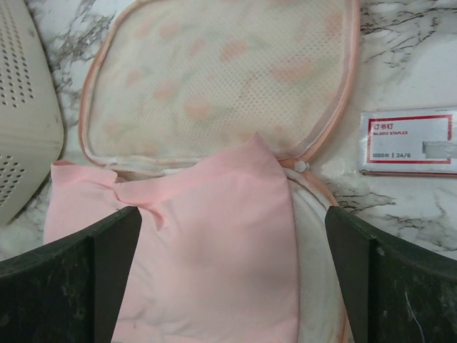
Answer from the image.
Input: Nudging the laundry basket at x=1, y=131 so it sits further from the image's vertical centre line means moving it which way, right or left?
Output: Left
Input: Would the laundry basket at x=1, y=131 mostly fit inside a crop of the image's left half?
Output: Yes
